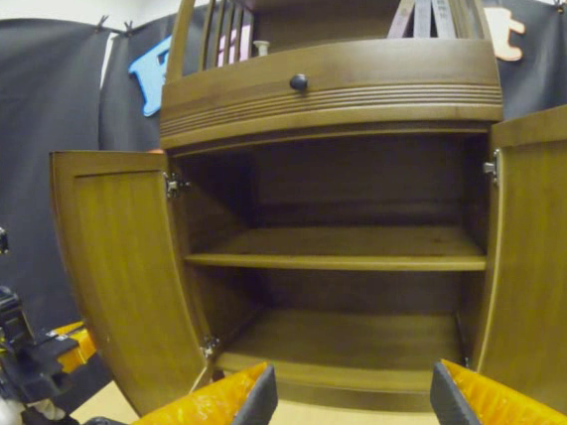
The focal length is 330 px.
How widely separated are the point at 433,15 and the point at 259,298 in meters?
0.96

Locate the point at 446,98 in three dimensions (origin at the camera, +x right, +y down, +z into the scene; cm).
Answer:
(20.6, -18.1, 36.0)

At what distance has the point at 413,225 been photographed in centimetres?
67.2

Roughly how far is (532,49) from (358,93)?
93.3 cm

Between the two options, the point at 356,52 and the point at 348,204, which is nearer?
the point at 356,52

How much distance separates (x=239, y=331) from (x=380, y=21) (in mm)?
1050

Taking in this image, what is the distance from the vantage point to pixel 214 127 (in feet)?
1.61

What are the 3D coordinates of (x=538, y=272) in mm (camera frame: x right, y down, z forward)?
(254, 64, 238)

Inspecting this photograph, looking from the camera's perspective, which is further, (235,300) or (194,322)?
(235,300)

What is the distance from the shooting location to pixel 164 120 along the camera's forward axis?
0.53 metres

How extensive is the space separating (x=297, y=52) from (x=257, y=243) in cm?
41.8

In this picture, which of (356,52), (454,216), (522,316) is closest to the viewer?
(522,316)

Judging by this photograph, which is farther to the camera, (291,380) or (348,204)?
(348,204)

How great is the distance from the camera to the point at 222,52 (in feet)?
2.31

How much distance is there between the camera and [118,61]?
983mm

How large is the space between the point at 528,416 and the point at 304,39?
3.297 ft

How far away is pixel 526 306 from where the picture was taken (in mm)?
258

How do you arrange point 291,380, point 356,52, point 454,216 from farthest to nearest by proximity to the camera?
point 454,216, point 291,380, point 356,52

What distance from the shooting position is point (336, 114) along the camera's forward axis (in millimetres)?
418

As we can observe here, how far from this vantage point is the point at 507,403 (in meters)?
0.07

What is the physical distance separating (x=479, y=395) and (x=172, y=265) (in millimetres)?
555

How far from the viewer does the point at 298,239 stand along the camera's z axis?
642 mm

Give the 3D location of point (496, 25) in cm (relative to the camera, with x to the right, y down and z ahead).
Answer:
(66.4, -78.3, 73.6)
